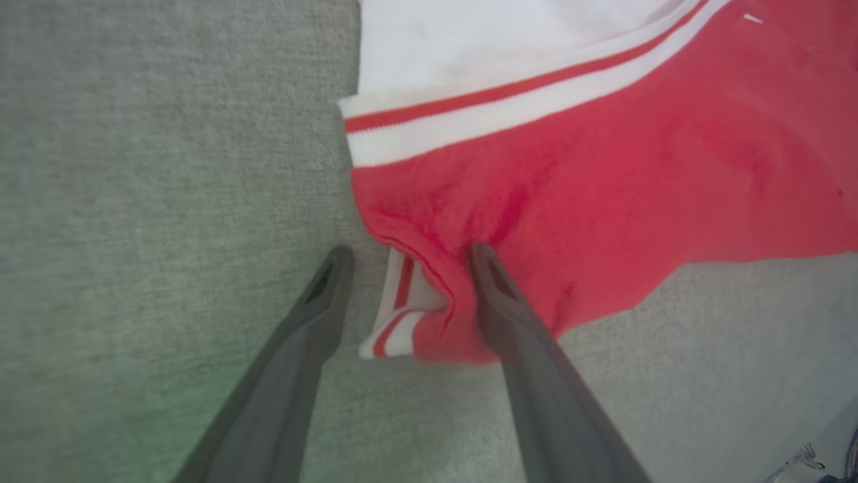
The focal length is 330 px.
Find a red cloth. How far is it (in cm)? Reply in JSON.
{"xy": [637, 167], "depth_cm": 12.7}
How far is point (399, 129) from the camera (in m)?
0.098
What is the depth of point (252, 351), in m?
0.089
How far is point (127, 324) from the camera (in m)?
0.081
